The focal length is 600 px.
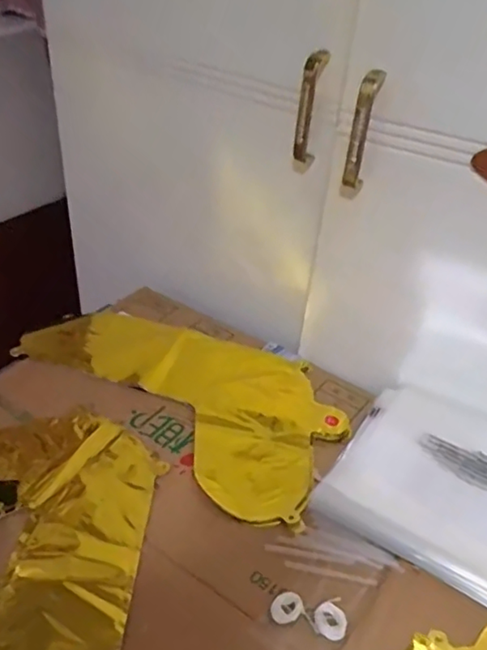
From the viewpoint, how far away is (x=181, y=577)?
493 mm

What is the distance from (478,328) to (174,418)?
1.082 feet

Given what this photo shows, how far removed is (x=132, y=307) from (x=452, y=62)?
46.4 centimetres

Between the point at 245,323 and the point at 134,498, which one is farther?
the point at 245,323

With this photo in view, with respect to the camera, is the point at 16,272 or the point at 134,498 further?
the point at 16,272

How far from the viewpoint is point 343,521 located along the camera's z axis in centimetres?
55.4

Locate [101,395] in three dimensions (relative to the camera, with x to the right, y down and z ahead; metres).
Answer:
(-0.162, 0.080, 0.675)

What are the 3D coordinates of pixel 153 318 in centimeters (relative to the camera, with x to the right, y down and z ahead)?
(-12.4, -0.7, 83.2)

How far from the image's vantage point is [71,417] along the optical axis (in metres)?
0.640

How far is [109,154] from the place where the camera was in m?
0.994

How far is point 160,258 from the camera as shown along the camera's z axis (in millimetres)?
1024

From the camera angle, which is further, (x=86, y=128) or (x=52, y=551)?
(x=86, y=128)

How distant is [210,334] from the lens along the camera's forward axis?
0.792 meters

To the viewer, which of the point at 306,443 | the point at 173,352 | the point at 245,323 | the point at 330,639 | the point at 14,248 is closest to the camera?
the point at 330,639

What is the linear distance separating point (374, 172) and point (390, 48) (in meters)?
0.108

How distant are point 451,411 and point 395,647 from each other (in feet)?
0.899

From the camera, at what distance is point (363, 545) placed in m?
0.538

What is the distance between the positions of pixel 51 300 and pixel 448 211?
0.699m

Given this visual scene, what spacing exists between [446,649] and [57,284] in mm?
849

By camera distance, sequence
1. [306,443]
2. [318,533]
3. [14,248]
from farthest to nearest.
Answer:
[14,248] > [306,443] > [318,533]

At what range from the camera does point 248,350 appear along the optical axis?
0.770m

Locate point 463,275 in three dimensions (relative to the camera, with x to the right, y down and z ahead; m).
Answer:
(0.221, -0.048, 0.641)

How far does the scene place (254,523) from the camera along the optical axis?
546mm
